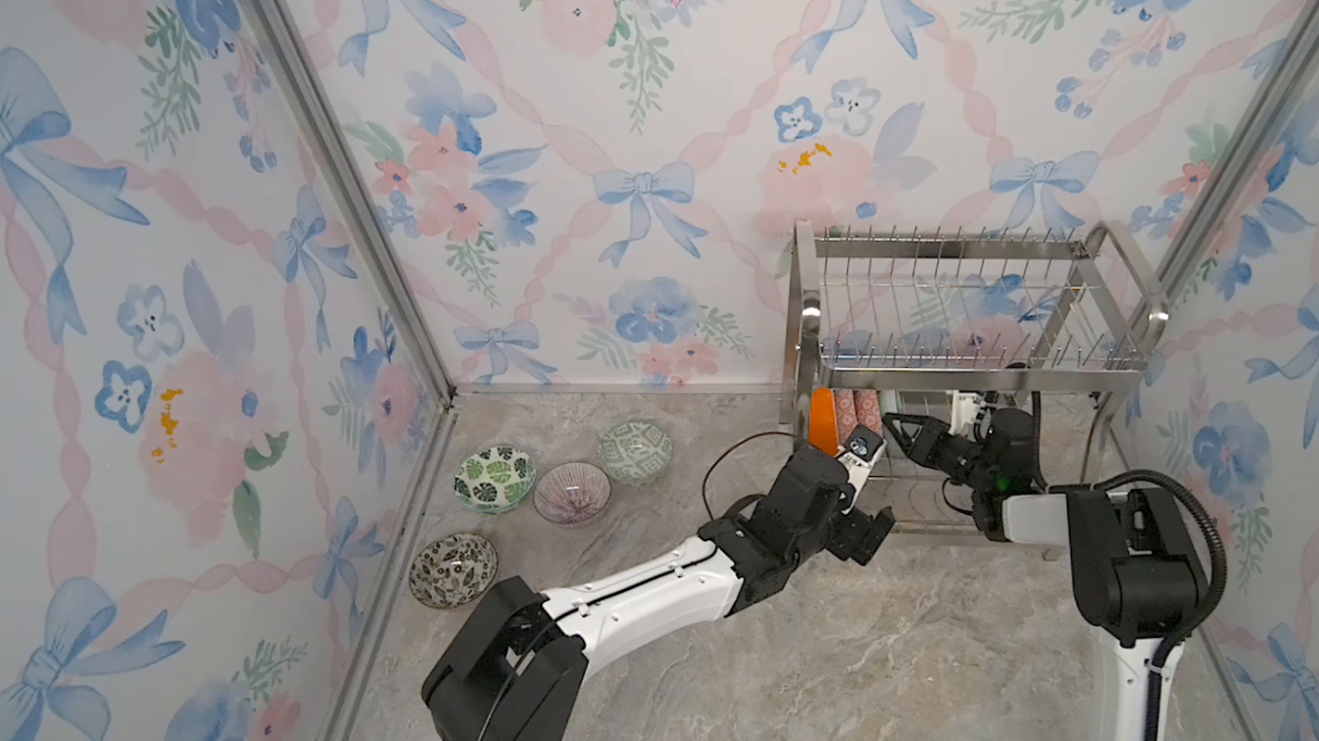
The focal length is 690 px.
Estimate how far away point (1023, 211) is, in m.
1.010
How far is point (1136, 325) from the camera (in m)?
1.139
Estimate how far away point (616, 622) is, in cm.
50.8
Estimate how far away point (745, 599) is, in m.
0.631
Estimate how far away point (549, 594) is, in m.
0.503
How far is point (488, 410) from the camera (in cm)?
120.5
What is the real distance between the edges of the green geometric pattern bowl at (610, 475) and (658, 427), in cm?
10.8
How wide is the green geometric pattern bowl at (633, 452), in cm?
11.4
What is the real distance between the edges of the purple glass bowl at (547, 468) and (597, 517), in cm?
10.5
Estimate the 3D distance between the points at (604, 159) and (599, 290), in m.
0.215
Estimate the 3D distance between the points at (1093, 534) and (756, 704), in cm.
46.1
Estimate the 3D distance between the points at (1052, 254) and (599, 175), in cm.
67.3
